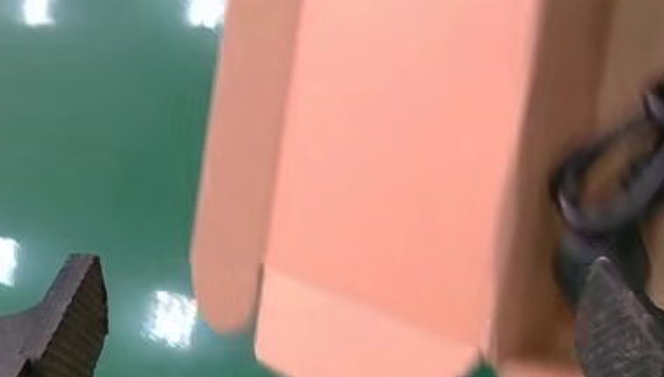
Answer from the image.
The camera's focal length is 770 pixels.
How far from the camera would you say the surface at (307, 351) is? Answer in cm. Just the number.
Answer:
39.3
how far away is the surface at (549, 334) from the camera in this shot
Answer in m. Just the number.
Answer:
0.323
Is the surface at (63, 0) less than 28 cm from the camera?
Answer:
no
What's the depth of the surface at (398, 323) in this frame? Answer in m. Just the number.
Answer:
0.357
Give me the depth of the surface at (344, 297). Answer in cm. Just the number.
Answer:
38.4
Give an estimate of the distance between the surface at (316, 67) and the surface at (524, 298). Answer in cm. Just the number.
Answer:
17.0
